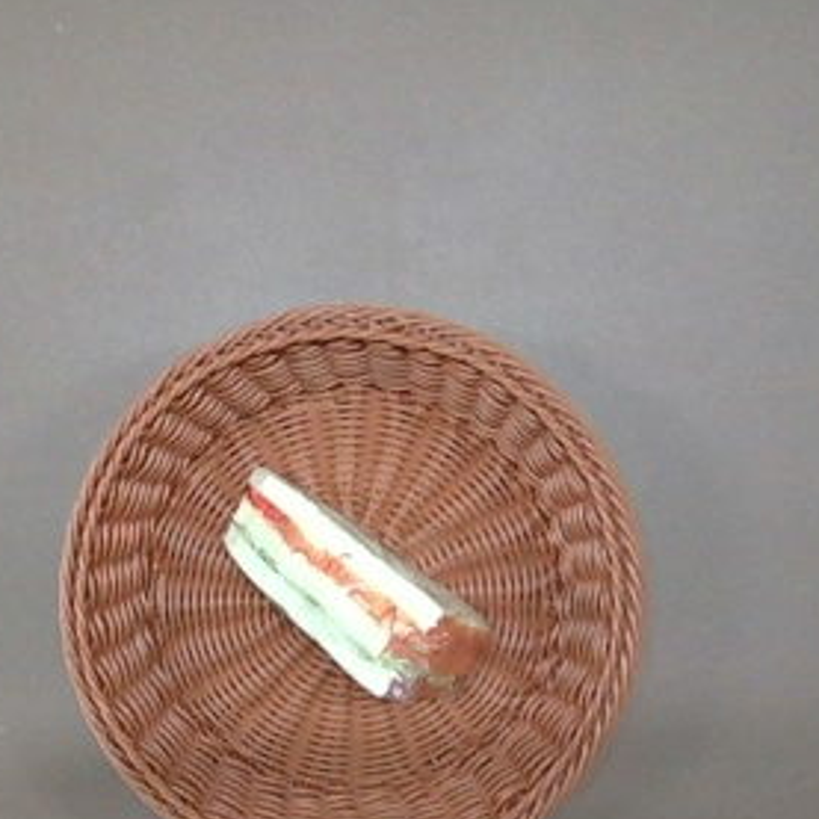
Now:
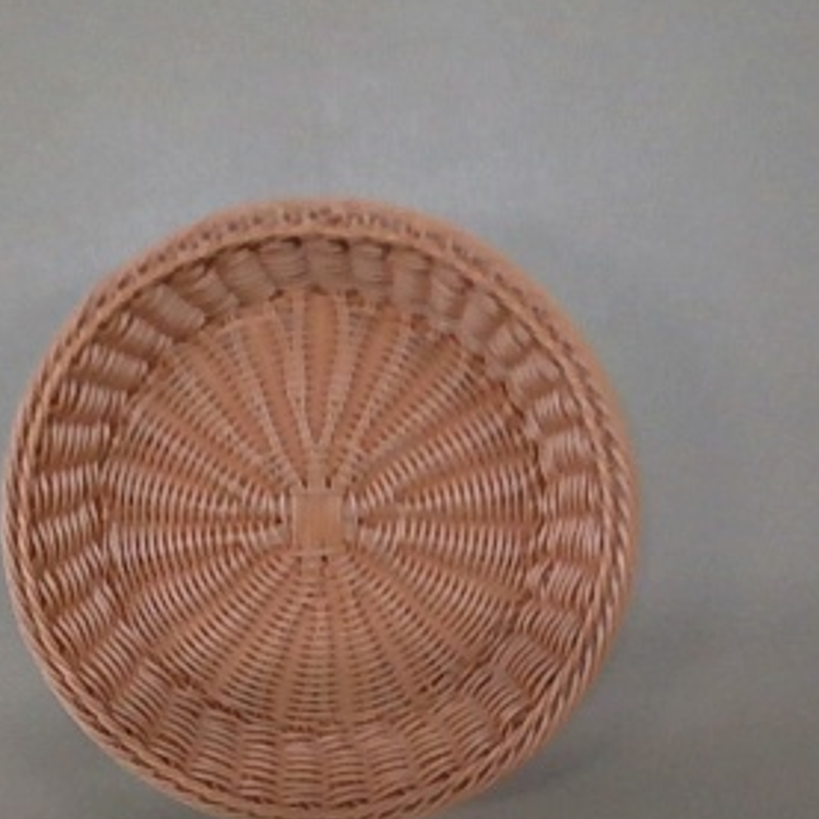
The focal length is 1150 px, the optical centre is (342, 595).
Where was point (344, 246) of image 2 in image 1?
[403, 352]
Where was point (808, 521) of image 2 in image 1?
[801, 648]
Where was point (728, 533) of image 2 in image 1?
[726, 651]
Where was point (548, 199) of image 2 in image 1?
[592, 329]
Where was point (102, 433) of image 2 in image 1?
[162, 492]
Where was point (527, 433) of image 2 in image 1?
[551, 538]
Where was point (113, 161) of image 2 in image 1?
[204, 249]
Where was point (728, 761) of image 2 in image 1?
out of view
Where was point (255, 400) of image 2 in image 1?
[306, 479]
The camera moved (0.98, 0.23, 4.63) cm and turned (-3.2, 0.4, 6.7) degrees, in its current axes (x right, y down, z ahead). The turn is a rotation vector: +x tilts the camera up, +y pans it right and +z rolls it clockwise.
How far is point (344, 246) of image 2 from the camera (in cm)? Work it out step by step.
Match in image 1: (403, 352)
Lens distortion: small
Without the rotation = (403, 352) rotated by (3.2, -0.4, -6.7) degrees = (363, 279)
Shift in y = 279 − 246 = 33 px
Pixels from centre = 279 − 595 = -316 px
Depth = (focal length × move down − pixels from centre × move ahead) ÷ shift = (1150 × 0.23 − (-316) × 4.63) ÷ 33 = (264.5 − (-1463.08)) ÷ 33 = 1727.58 ÷ 33 = 52.4 cm
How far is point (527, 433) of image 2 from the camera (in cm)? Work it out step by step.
Match in image 1: (551, 538)
Lens distortion: small
Without the rotation = (551, 538) rotated by (3.2, -0.4, -6.7) degrees = (532, 450)
Shift in y = 450 − 433 = 17 px
Pixels from centre = 450 − 595 = -145 px
Depth = (focal length × move down − pixels from centre × move ahead) ÷ shift = (1150 × 0.23 − (-145) × 4.63) ÷ 17 = (264.5 − (-671.35)) ÷ 17 = 935.85 ÷ 17 = 55.1 cm
